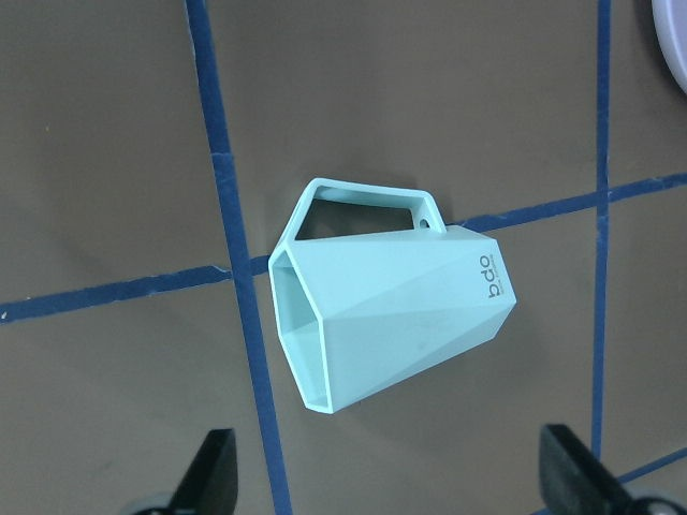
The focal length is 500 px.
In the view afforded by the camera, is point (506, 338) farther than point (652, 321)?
No

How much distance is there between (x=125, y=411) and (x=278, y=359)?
82 millimetres

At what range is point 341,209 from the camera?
0.27m

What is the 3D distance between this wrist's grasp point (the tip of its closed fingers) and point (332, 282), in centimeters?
7.2

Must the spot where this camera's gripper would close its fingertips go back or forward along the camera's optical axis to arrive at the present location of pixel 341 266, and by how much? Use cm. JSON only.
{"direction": "forward", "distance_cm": 5.6}

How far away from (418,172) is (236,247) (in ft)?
0.36

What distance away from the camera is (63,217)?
0.23 metres

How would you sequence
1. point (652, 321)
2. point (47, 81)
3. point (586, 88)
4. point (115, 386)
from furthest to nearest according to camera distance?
point (652, 321)
point (586, 88)
point (115, 386)
point (47, 81)

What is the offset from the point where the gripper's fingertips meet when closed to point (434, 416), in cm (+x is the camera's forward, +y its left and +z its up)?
(16.5, -4.5, -4.5)

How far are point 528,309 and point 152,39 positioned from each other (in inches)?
10.65

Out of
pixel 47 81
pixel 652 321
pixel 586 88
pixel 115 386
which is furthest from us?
pixel 652 321

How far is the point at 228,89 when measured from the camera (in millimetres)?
240

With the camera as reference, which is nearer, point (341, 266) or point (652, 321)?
point (341, 266)

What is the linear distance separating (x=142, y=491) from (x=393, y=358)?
0.16m

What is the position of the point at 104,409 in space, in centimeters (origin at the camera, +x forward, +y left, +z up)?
(25.3, 12.3, -7.6)

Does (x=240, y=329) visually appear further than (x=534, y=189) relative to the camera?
No

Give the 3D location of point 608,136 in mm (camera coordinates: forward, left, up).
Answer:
(323, -170, 80)

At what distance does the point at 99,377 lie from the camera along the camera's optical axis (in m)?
0.25

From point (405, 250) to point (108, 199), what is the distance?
14.1 centimetres

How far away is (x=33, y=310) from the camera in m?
0.23

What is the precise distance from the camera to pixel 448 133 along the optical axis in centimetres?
28.5

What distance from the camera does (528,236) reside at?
0.32 meters

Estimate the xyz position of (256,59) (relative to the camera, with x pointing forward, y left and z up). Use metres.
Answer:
(0.242, 0.044, 0.097)

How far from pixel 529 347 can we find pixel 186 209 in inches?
9.46

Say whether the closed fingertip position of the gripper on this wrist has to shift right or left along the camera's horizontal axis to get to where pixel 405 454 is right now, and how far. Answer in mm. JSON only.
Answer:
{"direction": "right", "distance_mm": 26}

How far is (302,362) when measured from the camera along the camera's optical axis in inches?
10.34

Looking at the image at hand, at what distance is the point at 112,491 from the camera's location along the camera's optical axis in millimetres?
263
